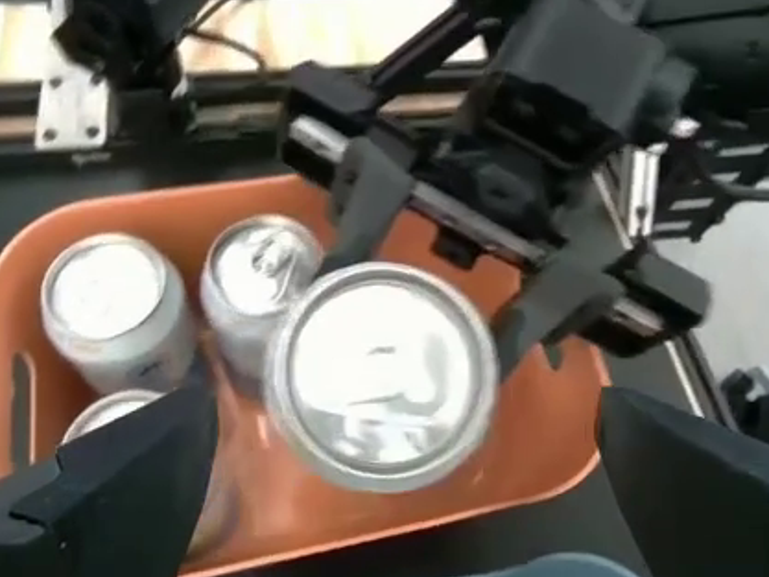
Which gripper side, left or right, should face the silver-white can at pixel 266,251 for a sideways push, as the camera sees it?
left

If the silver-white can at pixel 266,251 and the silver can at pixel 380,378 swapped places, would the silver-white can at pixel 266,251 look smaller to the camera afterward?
no

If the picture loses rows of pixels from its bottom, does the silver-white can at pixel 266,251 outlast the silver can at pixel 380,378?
yes

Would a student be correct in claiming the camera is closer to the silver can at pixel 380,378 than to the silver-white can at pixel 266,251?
yes

